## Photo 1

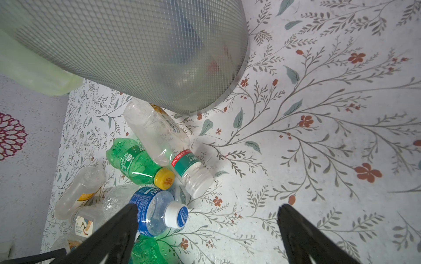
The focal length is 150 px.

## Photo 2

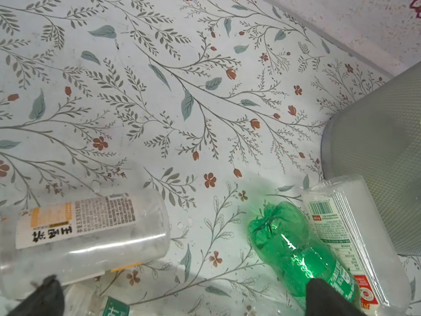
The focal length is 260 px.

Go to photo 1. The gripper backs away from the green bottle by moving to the right.
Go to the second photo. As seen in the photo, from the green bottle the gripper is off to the left.
